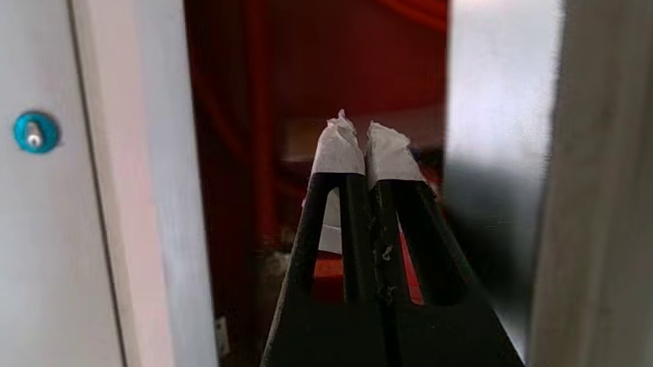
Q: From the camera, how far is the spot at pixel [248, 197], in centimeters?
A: Estimated at 53.9 cm.
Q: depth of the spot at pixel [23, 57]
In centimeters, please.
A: Somewhere near 58.2 cm.
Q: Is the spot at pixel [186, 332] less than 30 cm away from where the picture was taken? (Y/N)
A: N.
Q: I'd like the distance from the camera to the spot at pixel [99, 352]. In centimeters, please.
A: The spot at pixel [99, 352] sits about 71.3 cm away.
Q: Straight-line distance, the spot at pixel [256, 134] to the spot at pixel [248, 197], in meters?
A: 0.067 m or so.
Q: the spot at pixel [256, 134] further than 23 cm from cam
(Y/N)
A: Y.
